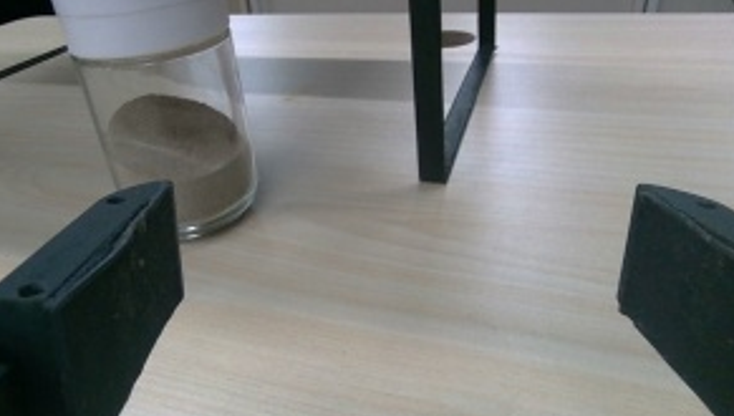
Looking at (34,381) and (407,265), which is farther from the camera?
(407,265)

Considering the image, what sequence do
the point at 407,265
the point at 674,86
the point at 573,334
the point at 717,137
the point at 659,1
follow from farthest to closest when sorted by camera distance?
the point at 659,1 → the point at 674,86 → the point at 717,137 → the point at 407,265 → the point at 573,334

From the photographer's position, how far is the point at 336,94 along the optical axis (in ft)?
1.450

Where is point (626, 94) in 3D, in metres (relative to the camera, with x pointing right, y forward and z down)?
(0.191, 0.406, -0.084)

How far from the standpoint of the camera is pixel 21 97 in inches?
18.96

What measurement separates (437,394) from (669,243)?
12.5cm

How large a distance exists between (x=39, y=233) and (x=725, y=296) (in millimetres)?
313

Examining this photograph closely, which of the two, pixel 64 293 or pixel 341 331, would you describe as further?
pixel 341 331

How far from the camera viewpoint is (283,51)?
0.551 metres

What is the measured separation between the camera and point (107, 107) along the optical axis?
0.245m

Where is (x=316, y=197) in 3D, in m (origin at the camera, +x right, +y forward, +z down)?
(-0.029, 0.309, -0.006)

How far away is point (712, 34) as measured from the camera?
0.514 metres

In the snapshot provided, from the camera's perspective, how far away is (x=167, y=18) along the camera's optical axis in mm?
226

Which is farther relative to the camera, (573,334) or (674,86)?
(674,86)

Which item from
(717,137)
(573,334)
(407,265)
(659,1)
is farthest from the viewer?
(659,1)

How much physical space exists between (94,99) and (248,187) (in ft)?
0.288

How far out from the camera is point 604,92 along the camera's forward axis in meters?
0.412

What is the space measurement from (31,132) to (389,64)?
0.988ft

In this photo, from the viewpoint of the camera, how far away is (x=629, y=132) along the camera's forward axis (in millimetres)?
354

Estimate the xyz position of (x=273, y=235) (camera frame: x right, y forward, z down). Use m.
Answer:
(-0.048, 0.280, 0.014)

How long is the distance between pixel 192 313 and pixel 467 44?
0.394 meters

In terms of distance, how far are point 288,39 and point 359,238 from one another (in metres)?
0.385

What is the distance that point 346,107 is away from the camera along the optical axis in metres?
0.417
